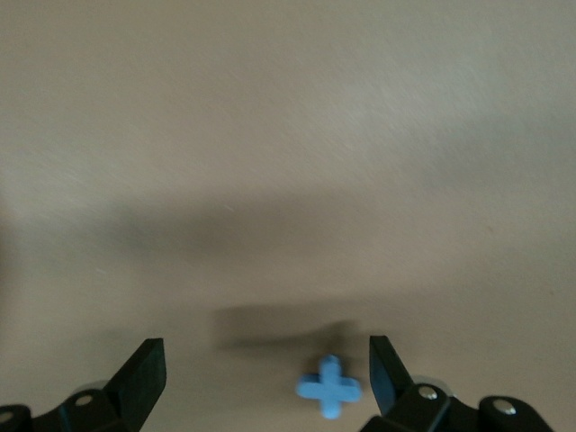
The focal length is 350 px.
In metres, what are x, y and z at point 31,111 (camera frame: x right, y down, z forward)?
(-0.120, -0.049, 0.160)

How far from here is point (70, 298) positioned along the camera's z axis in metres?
0.172

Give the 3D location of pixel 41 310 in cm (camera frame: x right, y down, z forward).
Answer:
(-12.5, 4.7, 17.4)

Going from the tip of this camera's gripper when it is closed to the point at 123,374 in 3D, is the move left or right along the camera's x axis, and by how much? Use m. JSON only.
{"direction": "left", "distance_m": 0.046}

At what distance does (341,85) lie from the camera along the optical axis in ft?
0.513

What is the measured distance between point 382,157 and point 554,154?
0.079m

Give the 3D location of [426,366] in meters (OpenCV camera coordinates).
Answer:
(0.068, 0.075, 0.173)

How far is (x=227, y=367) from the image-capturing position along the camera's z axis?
0.576 ft

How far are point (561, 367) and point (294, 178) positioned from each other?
0.162m

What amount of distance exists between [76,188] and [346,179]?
0.128 metres

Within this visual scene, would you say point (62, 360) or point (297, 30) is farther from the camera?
point (62, 360)

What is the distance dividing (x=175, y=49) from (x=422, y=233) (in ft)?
0.463

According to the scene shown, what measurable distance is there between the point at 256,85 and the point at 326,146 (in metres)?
0.041

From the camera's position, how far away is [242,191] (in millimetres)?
163

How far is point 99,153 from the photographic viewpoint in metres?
0.162

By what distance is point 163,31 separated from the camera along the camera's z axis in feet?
0.507

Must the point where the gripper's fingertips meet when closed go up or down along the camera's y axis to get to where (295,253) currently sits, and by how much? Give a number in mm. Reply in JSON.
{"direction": "up", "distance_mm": 43}

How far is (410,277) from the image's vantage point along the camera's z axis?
0.548ft

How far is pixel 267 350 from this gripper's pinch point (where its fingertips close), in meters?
0.012

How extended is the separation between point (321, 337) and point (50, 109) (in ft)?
0.552

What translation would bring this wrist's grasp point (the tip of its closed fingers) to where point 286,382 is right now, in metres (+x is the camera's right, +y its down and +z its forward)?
(0.009, 0.024, 0.012)

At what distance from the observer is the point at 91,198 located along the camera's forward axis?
0.165 m

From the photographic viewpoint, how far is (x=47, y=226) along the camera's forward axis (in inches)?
6.60

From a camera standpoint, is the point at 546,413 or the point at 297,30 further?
the point at 546,413
